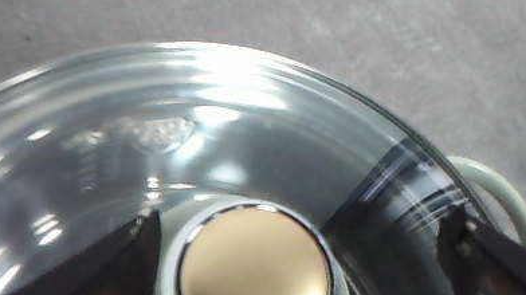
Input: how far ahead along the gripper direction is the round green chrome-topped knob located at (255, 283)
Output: 1.3 centimetres
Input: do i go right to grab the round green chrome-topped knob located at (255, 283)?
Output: no
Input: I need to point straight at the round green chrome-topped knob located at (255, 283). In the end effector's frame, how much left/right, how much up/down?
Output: left by 1.2 centimetres, then down by 2.4 centimetres
